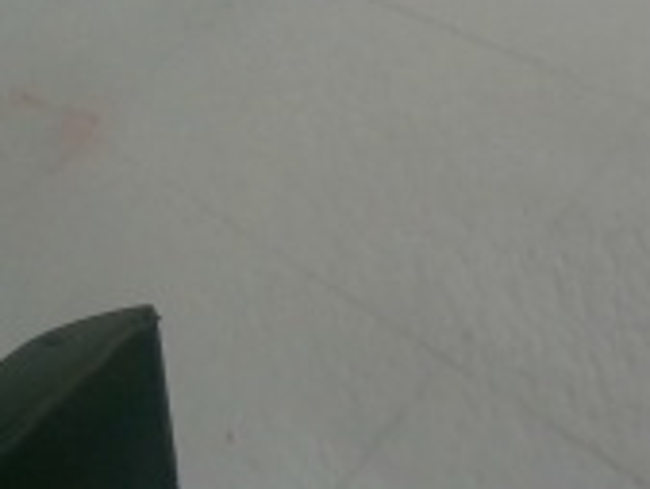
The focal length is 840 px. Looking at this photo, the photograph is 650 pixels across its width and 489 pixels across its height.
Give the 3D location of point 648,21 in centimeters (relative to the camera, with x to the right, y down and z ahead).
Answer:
(9.7, -6.8, 24.1)

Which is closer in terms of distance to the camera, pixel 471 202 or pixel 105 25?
pixel 471 202

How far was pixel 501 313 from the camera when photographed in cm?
20.1

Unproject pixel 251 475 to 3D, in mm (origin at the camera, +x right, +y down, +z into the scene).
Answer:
(-16, 54, 200)

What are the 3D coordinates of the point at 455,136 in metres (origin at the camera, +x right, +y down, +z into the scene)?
(0.038, -0.031, 0.240)

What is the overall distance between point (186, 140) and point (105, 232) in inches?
1.48

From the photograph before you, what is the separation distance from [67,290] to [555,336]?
13.9 centimetres

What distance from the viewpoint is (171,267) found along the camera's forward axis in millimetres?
246

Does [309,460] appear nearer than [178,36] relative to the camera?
Yes

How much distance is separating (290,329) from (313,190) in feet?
0.147

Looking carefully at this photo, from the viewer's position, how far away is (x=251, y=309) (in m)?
0.228

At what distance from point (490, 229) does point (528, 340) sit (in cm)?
3.6

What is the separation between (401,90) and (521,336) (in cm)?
9.4

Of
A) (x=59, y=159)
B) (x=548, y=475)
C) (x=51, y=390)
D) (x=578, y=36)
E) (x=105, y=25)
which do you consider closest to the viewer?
(x=51, y=390)

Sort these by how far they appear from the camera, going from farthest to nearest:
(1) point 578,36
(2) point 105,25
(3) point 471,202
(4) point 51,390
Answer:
(2) point 105,25 → (1) point 578,36 → (3) point 471,202 → (4) point 51,390

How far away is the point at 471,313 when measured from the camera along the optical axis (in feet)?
0.670

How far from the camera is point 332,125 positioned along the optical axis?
25.8 centimetres

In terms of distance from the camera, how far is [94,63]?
312 mm

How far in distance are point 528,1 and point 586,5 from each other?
0.019m

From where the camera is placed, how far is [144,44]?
1.017 feet

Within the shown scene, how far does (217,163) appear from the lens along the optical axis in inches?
10.41

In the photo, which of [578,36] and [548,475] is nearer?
[548,475]

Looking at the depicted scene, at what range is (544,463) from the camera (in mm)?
176
